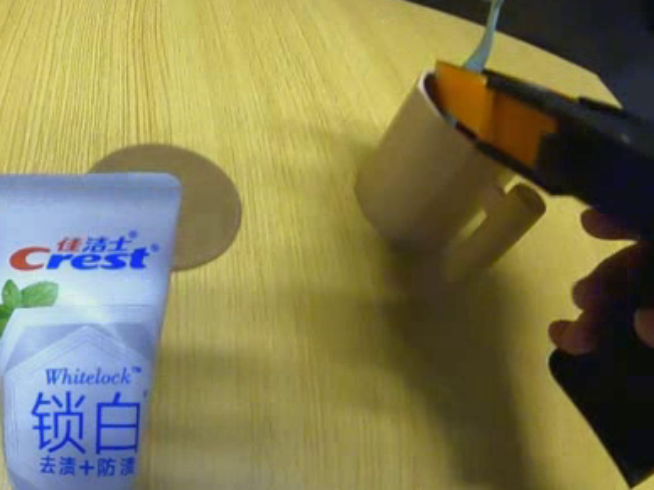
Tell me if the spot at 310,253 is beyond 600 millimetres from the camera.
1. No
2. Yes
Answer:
1. No
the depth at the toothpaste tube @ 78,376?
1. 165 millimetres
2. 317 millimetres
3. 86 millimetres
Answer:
3. 86 millimetres
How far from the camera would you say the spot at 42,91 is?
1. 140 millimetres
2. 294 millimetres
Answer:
2. 294 millimetres
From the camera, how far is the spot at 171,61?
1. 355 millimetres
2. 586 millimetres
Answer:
1. 355 millimetres
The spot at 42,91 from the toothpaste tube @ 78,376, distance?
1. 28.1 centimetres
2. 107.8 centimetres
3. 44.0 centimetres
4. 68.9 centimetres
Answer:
1. 28.1 centimetres
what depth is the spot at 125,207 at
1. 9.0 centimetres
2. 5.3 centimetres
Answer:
1. 9.0 centimetres
